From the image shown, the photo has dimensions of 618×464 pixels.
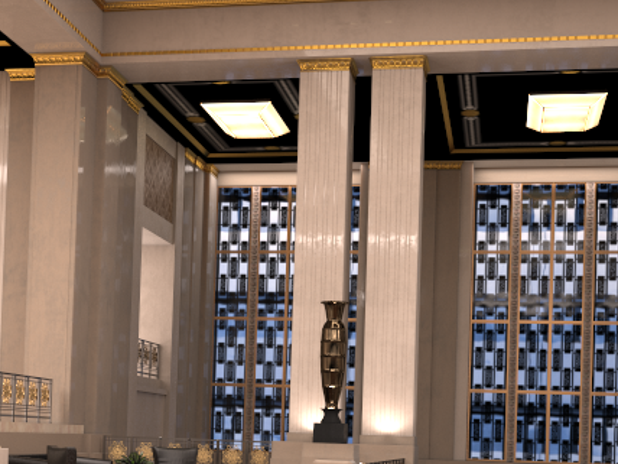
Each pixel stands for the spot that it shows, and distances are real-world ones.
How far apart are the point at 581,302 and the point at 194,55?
9.88 metres

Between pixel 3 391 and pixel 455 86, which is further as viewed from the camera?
pixel 455 86

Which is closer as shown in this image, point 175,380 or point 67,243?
point 67,243

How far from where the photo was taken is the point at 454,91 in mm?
20578

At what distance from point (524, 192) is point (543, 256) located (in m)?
1.28

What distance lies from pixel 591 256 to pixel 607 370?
2.18m

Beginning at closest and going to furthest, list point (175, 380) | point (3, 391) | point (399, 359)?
1. point (3, 391)
2. point (399, 359)
3. point (175, 380)

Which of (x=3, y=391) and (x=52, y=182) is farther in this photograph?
(x=52, y=182)

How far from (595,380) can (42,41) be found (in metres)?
12.5

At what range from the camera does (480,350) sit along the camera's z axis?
2474cm

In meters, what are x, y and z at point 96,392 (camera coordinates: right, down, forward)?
(-3.08, 2.31, 18.16)

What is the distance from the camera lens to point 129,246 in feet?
66.9

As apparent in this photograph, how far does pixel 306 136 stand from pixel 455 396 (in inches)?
307

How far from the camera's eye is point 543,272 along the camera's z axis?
81.4 feet

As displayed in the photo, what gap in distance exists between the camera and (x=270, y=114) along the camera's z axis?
21.7 meters

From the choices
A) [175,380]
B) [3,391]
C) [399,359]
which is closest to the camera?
[3,391]

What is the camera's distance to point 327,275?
17941mm

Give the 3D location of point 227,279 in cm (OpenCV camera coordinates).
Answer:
(-165, 96, 2571)

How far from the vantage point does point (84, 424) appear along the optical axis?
1811 centimetres

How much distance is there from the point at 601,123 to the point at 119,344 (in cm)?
908

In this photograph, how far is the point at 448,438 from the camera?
23.9 m

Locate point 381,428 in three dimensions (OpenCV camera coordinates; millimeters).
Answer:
(1010, 2703, 17466)

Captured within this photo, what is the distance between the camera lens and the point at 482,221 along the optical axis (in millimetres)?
25137
